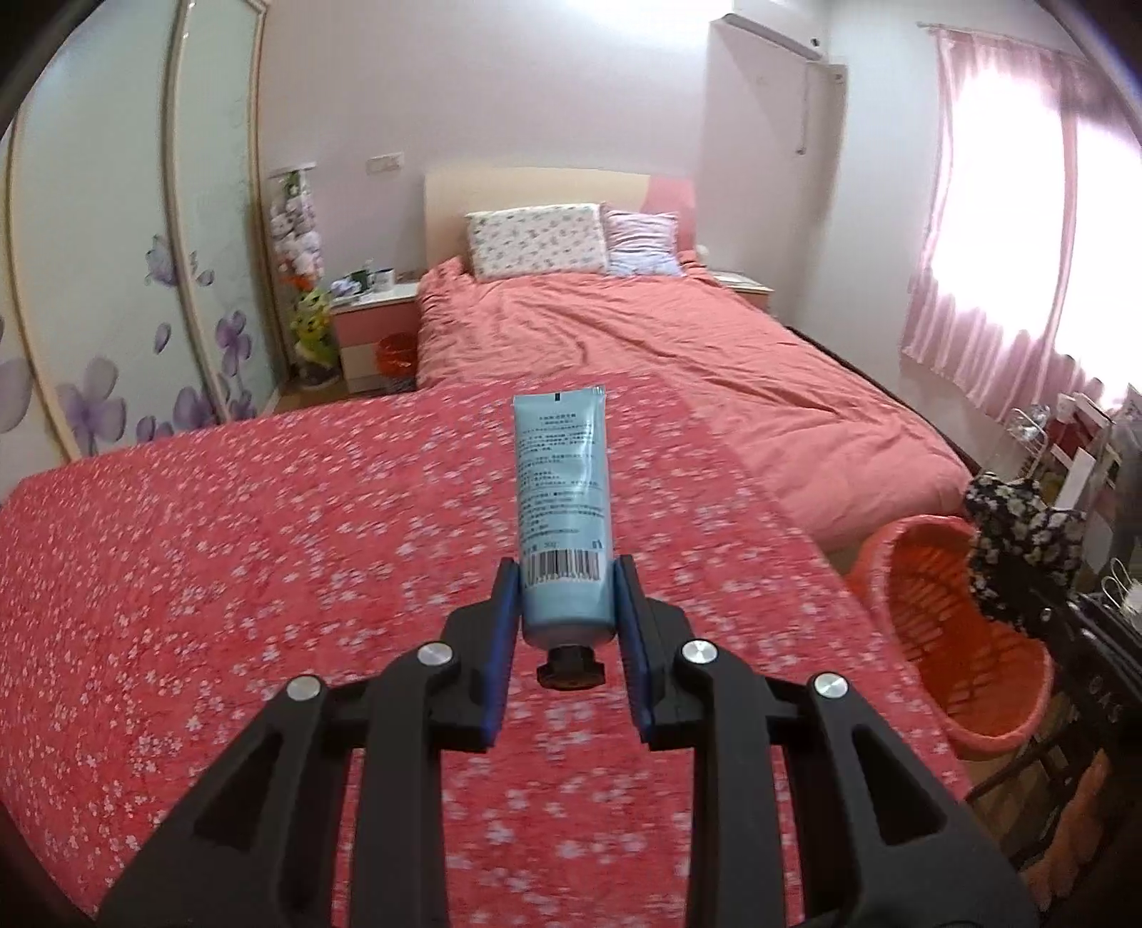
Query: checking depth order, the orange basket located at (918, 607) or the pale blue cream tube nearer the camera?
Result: I'd say the pale blue cream tube.
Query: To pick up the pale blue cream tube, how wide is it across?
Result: Just about 24 millimeters.
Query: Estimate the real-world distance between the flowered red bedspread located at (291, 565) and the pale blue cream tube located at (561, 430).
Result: About 266 millimeters apart.
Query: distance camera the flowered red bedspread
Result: Estimated at 278 millimeters.
